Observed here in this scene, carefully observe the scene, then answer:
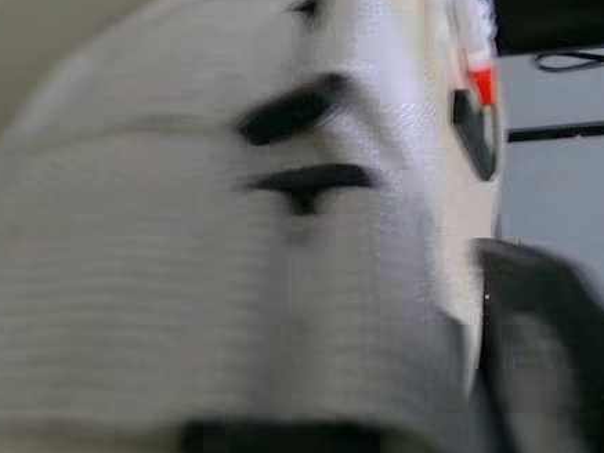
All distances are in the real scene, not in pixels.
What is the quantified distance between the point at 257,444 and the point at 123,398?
0.02 metres

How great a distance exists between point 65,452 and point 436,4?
301mm

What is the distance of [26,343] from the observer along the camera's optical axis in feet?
0.22

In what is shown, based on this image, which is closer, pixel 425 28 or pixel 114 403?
pixel 114 403

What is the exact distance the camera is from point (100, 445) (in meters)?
0.07

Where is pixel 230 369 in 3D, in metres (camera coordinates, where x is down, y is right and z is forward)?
(0.018, -0.009, 0.066)

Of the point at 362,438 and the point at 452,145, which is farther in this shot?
the point at 452,145

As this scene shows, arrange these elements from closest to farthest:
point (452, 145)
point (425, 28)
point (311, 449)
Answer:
point (311, 449) < point (425, 28) < point (452, 145)

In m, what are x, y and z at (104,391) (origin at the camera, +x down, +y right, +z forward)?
(0.020, -0.024, 0.065)

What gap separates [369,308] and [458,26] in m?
0.34

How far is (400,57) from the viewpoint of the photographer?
93 mm

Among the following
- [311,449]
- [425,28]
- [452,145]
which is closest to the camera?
[311,449]

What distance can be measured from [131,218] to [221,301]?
0.02 metres

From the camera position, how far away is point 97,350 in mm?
67

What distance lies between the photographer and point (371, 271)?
0.07 metres

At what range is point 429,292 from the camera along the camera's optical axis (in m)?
0.07

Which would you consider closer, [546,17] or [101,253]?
[101,253]

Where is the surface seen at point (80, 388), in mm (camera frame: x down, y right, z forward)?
(20, -27, 65)

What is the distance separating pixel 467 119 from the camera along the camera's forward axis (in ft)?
1.25

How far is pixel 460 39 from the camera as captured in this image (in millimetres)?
373

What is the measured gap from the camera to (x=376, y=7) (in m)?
0.09

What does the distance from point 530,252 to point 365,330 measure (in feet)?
0.13
